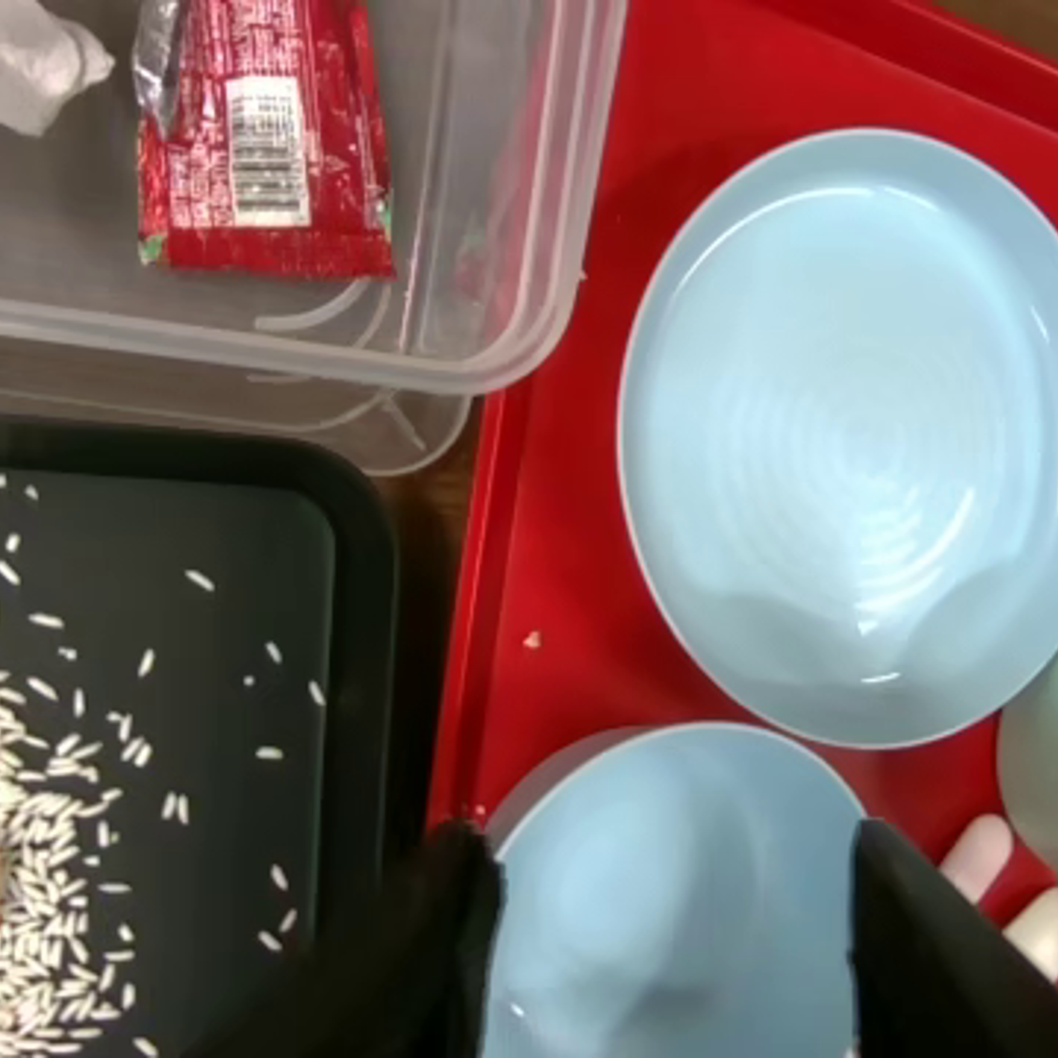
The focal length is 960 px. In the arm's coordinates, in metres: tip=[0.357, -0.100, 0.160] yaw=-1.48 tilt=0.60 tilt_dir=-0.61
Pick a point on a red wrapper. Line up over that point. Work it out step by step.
Red wrapper: pixel (265, 186)
Spot straight below the gripper: (407, 651)
Gap right in the image ≈ -0.036 m
Gap up in the image ≈ 0.112 m
Image right, in the arm's axes = (cos(yaw), sin(yaw)) = (cos(-1.48), sin(-1.48)) = (0.091, -0.996)
Image up, in the arm's axes = (-sin(yaw), cos(yaw)) = (0.996, 0.091)
Move = gap right · image right + gap up · image up = -0.036 · (0.091, -0.996) + 0.112 · (0.996, 0.091) = (0.108, 0.046) m
New position = tip + move = (0.357, -0.100) + (0.108, 0.046) = (0.465, -0.054) m
Distance to move = √(0.108² + 0.046²) = 0.117 m
Already lined up (within 0.02 m)? 0.117 ≥ 0.02, so no
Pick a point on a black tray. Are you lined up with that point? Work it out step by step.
Black tray: pixel (166, 501)
Spot straight below the gripper: (407, 651)
Gap right in the image ≈ -0.058 m
Gap up in the image ≈ 0.038 m
Image right, in the arm's axes = (cos(yaw), sin(yaw)) = (cos(-1.48), sin(-1.48)) = (0.091, -0.996)
Image up, in the arm's axes = (-sin(yaw), cos(yaw)) = (0.996, 0.091)
Move = gap right · image right + gap up · image up = -0.058 · (0.091, -0.996) + 0.038 · (0.996, 0.091) = (0.033, 0.061) m
New position = tip + move = (0.357, -0.100) + (0.033, 0.061) = (0.390, -0.039) m
Distance to move = √(0.033² + 0.061²) = 0.069 m
Lined up (within 0.02 m)? 0.069 ≥ 0.02, so no
